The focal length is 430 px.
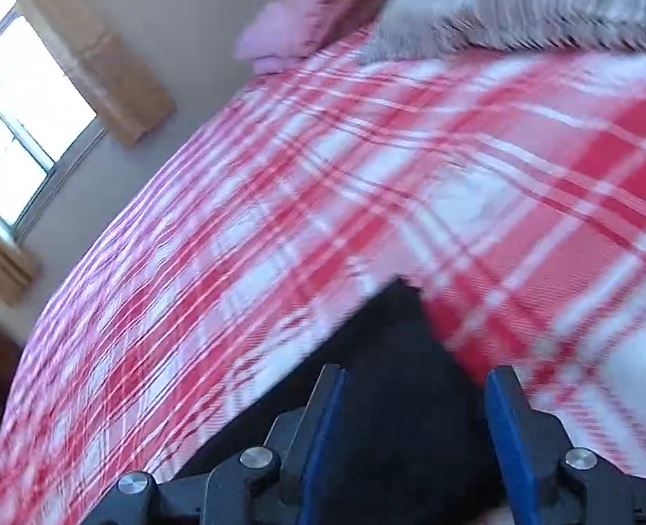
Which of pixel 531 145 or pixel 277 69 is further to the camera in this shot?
pixel 277 69

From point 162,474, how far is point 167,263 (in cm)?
43.2

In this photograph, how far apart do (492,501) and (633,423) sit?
2.11 inches

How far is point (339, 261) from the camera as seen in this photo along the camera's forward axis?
0.315 meters

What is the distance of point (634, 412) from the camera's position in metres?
0.104

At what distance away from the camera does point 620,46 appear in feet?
0.791

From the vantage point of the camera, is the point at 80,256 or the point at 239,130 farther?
the point at 80,256

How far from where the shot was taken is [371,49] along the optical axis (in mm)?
682

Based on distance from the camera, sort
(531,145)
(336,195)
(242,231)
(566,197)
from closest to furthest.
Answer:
(566,197), (531,145), (336,195), (242,231)

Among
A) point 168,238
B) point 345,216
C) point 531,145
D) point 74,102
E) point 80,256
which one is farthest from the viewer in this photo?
point 80,256

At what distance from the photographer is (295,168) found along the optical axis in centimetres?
57.3

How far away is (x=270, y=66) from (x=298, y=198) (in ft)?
2.888

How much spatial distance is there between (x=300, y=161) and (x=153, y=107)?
1.815 m

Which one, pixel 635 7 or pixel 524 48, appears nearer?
pixel 635 7

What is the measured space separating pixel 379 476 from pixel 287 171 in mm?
493

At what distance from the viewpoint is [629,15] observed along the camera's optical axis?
225mm

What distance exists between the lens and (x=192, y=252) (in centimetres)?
62.5

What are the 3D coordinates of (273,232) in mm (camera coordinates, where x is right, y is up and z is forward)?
(-56, 33, 479)

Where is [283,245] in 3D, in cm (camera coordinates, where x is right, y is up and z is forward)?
(-4.1, 1.7, 43.6)

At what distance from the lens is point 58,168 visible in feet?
6.911

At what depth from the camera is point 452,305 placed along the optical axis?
0.197 meters

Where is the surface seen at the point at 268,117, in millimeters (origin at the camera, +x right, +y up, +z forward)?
(-121, 298, 854)

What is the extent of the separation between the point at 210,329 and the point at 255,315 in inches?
3.29
